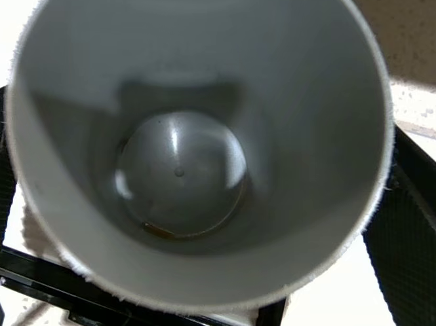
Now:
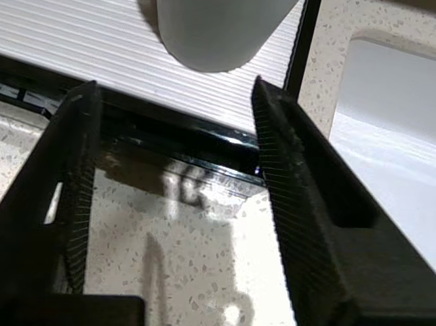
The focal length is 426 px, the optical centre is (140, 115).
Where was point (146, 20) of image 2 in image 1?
hidden
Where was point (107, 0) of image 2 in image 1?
hidden
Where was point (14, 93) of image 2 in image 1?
out of view
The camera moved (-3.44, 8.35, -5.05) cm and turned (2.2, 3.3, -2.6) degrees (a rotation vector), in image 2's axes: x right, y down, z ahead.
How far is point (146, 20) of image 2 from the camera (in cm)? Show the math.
In image 1: hidden, so can't triangulate
Estimated depth: about 24.0 cm
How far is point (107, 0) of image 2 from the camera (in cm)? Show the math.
In image 1: hidden, so can't triangulate
Estimated depth: about 24.5 cm
